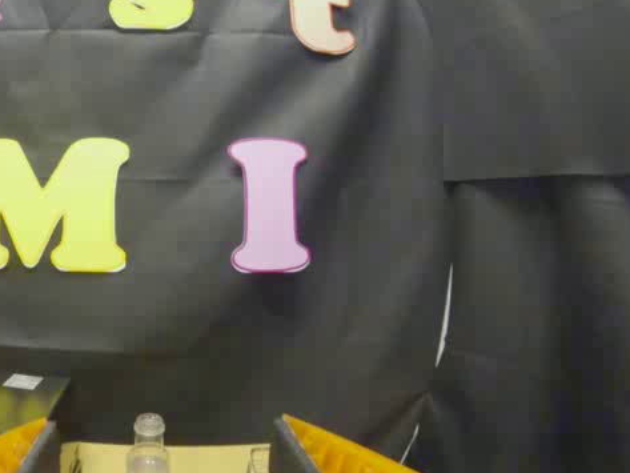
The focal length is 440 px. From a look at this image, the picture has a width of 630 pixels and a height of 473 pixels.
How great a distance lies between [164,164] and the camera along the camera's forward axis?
773mm

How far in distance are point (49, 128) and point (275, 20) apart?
1.903 feet

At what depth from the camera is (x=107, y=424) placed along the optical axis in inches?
27.42

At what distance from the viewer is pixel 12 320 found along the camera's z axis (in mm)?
642

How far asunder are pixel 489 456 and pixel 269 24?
1123 millimetres

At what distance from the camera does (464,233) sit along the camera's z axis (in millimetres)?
903

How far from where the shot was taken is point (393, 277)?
0.904 meters

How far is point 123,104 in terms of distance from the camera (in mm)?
754

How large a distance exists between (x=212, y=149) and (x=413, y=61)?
1.932 feet

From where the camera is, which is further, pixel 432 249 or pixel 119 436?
pixel 432 249

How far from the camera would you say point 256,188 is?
2.691 feet

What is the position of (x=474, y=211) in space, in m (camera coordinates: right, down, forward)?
(0.354, -0.064, 0.881)

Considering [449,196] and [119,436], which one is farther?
[449,196]

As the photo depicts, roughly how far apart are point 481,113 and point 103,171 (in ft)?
2.654

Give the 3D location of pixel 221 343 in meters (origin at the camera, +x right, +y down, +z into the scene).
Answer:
(-0.172, 0.232, 0.782)

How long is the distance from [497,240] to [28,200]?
0.927 metres

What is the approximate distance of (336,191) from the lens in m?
0.888

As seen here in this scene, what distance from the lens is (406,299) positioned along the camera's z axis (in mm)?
910

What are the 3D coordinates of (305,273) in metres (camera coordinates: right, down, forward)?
(-0.017, 0.083, 0.846)

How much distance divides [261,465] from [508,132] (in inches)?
31.72
